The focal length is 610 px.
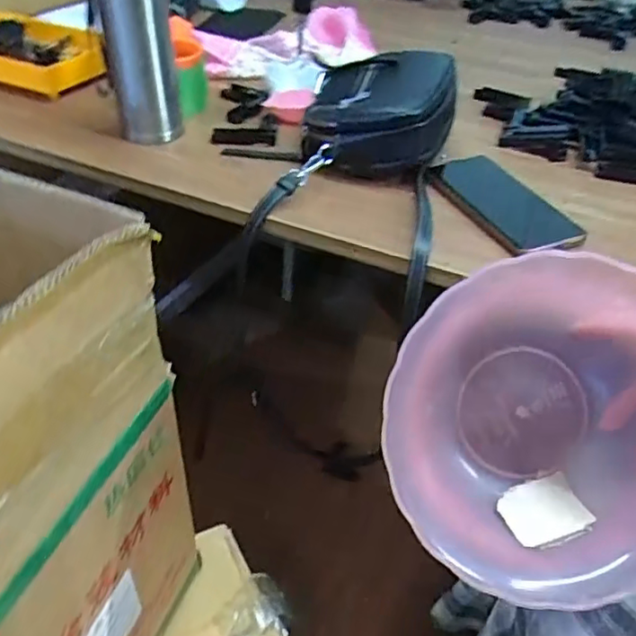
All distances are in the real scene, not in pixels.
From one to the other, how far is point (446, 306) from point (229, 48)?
590 mm

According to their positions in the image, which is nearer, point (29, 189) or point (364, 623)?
point (29, 189)

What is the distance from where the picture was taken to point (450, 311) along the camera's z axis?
39.0cm

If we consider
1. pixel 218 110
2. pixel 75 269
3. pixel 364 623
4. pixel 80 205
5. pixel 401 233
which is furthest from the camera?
pixel 364 623

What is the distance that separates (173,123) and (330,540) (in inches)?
28.16

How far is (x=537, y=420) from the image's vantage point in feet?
1.474

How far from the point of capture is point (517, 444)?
451mm

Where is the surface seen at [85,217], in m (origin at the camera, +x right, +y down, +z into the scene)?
(-0.169, -0.073, 0.441)

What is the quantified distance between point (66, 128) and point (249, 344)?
34.50 inches

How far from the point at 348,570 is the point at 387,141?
73.5 cm

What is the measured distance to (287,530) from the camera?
1.029 meters

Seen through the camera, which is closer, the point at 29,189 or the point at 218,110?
the point at 29,189

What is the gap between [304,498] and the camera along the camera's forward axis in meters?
1.035

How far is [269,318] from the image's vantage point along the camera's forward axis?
145.3 centimetres

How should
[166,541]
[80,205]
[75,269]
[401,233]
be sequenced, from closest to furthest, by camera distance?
[75,269] → [80,205] → [401,233] → [166,541]

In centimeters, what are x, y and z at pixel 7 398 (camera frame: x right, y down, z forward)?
(-17.6, 4.6, 34.3)

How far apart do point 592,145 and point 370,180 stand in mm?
251

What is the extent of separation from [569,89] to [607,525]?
53.3 centimetres

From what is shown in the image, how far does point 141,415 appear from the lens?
48.6 cm

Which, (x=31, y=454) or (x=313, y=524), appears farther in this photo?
(x=313, y=524)

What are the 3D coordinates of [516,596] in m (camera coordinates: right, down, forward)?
(0.123, 0.171, 0.374)

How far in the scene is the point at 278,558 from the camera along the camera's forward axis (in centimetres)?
101.8

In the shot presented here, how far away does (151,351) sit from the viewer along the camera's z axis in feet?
1.557
